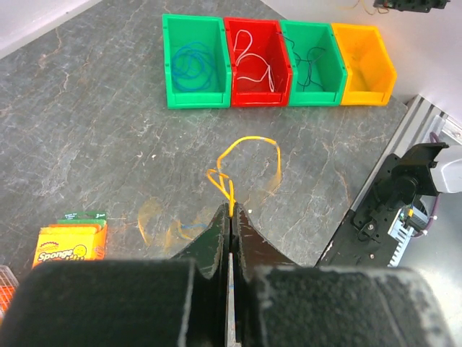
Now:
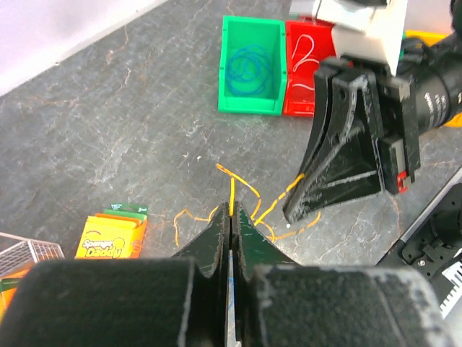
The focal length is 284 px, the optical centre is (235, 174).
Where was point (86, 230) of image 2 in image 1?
[40, 242]
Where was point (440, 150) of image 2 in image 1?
[373, 127]
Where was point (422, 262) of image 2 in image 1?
[371, 226]
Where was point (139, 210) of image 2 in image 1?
[97, 215]
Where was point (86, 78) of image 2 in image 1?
[17, 85]
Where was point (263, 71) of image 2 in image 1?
[207, 67]
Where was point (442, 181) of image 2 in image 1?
[377, 154]
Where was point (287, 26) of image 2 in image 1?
[226, 22]
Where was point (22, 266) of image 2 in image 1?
out of view
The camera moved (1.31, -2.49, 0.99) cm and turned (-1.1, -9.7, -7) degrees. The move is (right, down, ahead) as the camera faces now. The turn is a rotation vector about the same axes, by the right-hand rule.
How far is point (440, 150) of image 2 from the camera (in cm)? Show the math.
Same point in image 1: (373, 127)
Lens distortion: small
With the camera's turn undone = (373, 127) rotated by (1.1, 9.7, 7) degrees = (445, 138)
Shift in y = 138 - 150 = -12 px
Pixels from centre = 138 - 174 = -36 px
Depth = (focal length * move down - pixels from centre * move ahead) / shift = (284 * (-2.49) - (-36) * 0.99) / (-12) = (-707.16 - (-35.64)) / (-12) = -671.52 / (-12) = 56.0 cm
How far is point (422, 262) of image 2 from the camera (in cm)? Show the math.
Same point in image 1: (371, 226)
Lens distortion: small
With the camera's turn undone = (371, 226) rotated by (1.1, 9.7, 7) degrees = (427, 246)
Shift in y = 246 - 262 = -16 px
Pixels from centre = 246 - 174 = 72 px
Depth = (focal length * move down - pixels from centre * move ahead) / shift = (284 * (-2.49) - 72 * 0.99) / (-16) = (-707.16 - 71.28) / (-16) = -778.44 / (-16) = 48.7 cm
